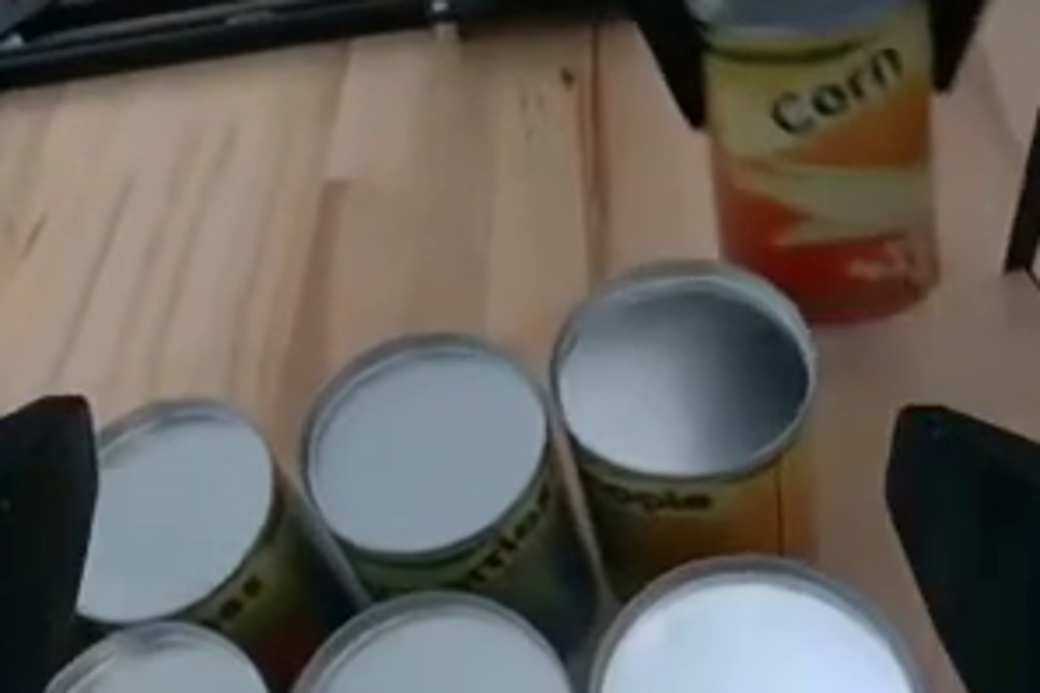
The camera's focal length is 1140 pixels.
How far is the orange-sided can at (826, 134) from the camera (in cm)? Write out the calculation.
Real span ≈ 6.2 cm
Endpoints: (712, 150), (931, 120)
Span in the image = √((931 - 712)² + (150 - 120)²) = 221 px
Depth = focal length · real span / span in the image = 1140 · 6.2 / 221 = 32.0 cm
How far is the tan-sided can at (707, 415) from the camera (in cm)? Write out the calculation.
Real span ≈ 6.2 cm
Endpoints: (571, 447), (814, 390)
Span in the image = √((814 - 571)² + (447 - 390)²) = 250 px
Depth = focal length · real span / span in the image = 1140 · 6.2 / 250 = 28.3 cm
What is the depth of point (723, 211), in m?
0.358
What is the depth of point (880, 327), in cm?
40.4
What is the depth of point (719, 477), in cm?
27.5
